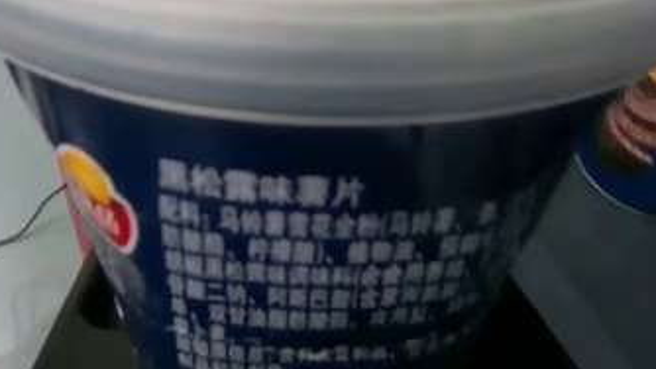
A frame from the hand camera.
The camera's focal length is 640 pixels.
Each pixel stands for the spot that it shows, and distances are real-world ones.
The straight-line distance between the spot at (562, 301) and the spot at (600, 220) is two inches.
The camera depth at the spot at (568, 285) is thirteen inches.
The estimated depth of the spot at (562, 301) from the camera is thirteen inches.
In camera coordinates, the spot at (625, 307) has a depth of thirteen inches.
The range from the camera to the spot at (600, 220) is fourteen inches.
